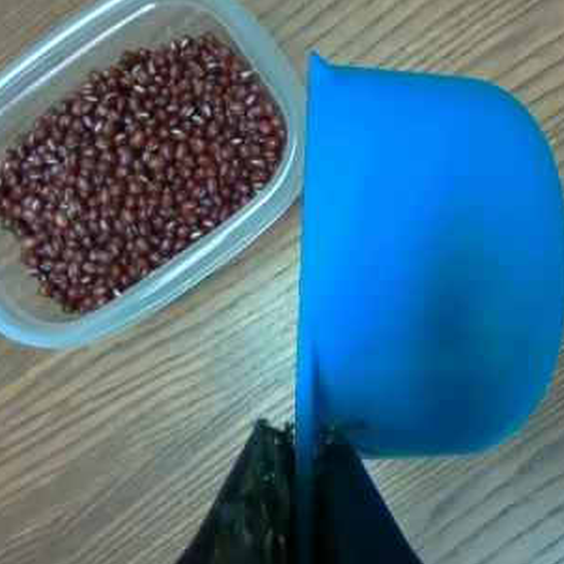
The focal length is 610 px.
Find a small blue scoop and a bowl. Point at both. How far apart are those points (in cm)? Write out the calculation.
Small blue scoop: pixel (434, 288), depth ≈ 9.6 cm
Bowl: pixel (167, 6), depth ≈ 25.7 cm
Offset across the image ≈ 13.4 cm
Depth offset = 25.7 − 9.6 = 16.1 cm
Distance = √(offset across the image² + depth offset²) = √(13.4² + 16.1²) = 20.9 cm
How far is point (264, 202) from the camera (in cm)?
23.7
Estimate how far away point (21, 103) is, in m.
0.26
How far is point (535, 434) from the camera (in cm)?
28.4
